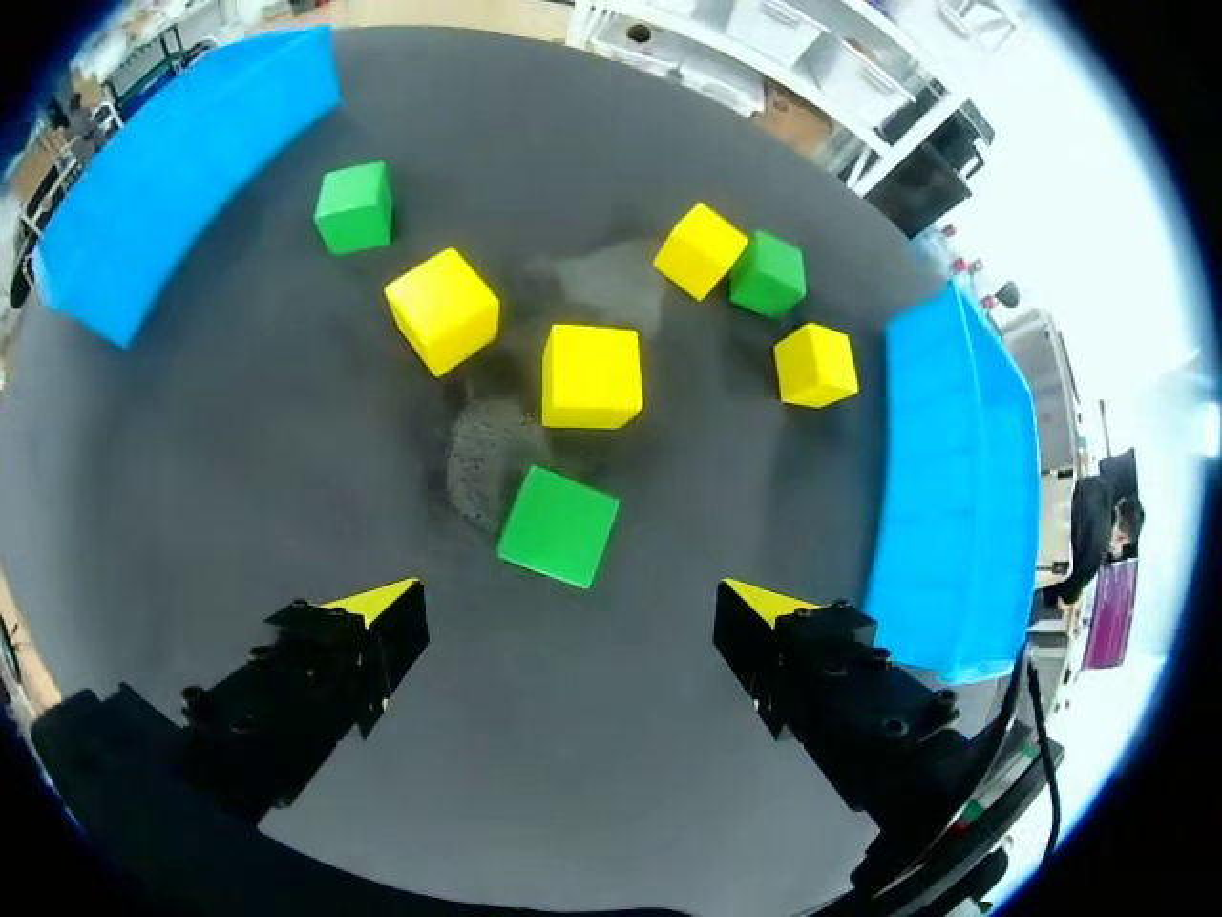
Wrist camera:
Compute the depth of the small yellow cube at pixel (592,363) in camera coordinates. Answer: 5.0 inches
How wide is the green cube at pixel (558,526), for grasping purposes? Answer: 1.2 inches
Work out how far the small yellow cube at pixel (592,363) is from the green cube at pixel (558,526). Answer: 2.0 inches
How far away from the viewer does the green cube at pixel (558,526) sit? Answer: 4.6 inches
